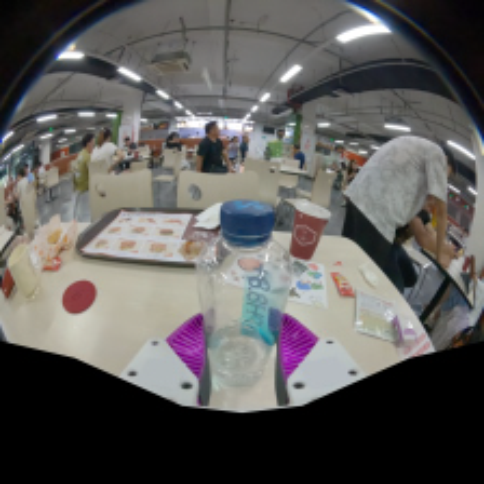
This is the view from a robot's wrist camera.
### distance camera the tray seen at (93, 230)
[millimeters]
418 mm.

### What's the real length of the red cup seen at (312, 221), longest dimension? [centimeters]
13.6 cm.

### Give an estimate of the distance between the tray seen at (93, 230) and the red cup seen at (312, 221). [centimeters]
58.5 cm.

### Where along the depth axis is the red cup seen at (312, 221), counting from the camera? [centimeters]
39.3 cm.

